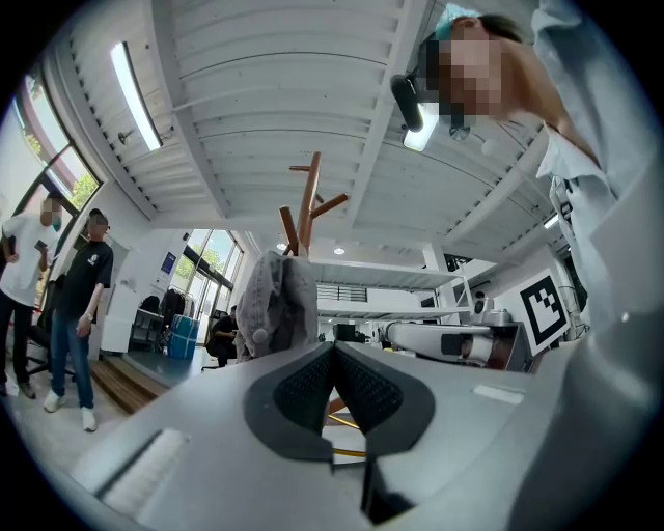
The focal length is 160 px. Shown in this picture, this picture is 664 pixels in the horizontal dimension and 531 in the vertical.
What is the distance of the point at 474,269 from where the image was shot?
12.383 ft

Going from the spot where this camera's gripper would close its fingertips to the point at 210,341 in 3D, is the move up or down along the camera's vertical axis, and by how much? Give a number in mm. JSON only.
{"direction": "down", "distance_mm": 1230}

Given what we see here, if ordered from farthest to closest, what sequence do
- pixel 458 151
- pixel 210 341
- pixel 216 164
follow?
pixel 210 341 > pixel 216 164 > pixel 458 151

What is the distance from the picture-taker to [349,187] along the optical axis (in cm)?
186.4

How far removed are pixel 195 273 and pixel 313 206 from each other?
5150mm

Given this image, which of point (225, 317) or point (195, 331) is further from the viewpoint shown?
point (195, 331)

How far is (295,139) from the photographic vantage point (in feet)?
4.37

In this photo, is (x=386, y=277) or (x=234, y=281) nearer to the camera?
(x=386, y=277)

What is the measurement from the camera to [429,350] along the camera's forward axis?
121 millimetres

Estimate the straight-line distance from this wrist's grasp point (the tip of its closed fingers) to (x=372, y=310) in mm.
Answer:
1610

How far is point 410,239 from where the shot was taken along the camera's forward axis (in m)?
2.38

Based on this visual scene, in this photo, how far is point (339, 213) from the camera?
226.5cm

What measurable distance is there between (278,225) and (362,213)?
127.0 centimetres

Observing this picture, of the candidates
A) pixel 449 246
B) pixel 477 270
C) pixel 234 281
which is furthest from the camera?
pixel 234 281

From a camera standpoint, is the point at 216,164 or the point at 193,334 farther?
the point at 193,334

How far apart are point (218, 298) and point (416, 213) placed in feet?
20.74

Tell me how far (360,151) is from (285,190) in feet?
3.49

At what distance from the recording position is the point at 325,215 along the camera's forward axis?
91.66 inches

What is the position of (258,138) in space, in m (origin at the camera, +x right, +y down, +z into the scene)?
(-0.764, -1.325, 1.286)

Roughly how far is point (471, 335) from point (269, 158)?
6.800ft

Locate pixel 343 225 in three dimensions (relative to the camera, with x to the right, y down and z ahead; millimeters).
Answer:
(178, -593, 2308)

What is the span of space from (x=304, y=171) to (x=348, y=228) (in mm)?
1891

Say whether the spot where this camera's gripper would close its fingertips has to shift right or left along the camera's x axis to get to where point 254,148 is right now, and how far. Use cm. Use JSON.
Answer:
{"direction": "left", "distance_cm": 85.8}

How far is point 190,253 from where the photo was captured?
11.132ft

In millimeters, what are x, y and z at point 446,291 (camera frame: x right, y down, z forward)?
(1696, 401, 2006)

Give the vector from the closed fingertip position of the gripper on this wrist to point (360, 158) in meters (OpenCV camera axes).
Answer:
(0.302, -1.222, 1.394)

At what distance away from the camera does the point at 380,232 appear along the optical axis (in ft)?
7.70
